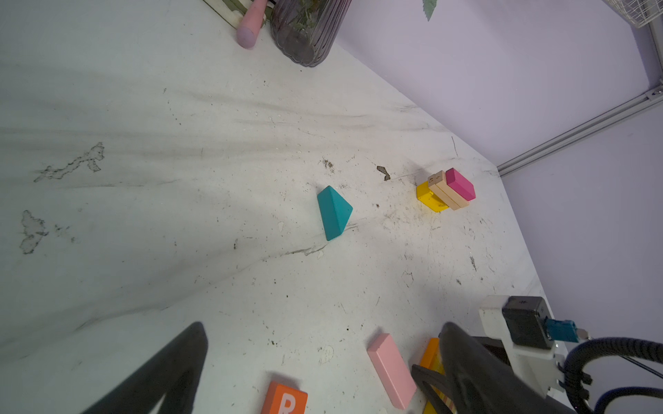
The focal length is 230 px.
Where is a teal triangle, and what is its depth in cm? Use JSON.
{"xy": [335, 207], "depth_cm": 27.3}
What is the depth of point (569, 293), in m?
0.614
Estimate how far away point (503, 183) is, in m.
0.831
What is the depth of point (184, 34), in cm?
28.5
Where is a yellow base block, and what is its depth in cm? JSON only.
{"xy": [426, 197], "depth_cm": 43.1}
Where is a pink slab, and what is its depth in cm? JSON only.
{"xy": [392, 370], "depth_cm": 24.8}
